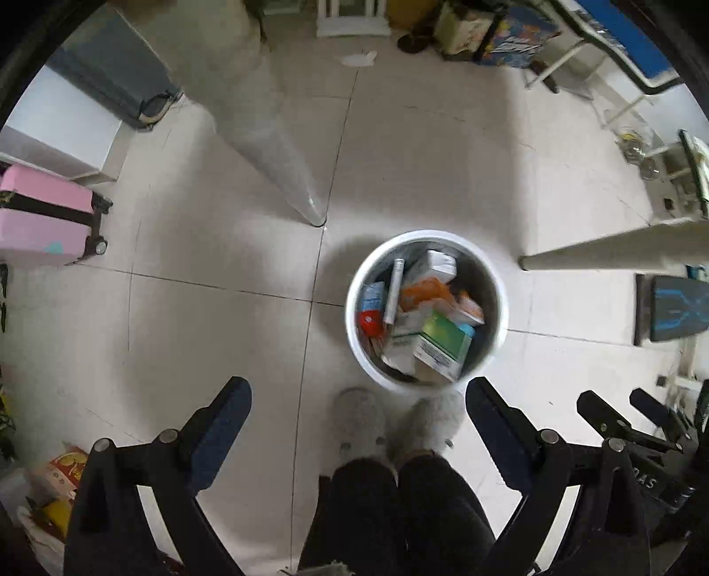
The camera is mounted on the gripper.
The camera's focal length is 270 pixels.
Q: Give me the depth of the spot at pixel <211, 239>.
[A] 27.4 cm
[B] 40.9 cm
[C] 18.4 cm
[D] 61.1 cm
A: D
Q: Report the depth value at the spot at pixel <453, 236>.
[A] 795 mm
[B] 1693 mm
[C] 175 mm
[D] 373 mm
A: D
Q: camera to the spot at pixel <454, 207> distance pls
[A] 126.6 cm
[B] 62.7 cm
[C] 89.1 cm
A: B
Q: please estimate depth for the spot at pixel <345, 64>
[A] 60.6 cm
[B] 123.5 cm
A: A
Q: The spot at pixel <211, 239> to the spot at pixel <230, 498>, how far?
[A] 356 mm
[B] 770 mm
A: B
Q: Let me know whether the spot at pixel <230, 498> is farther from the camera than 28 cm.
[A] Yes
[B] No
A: A
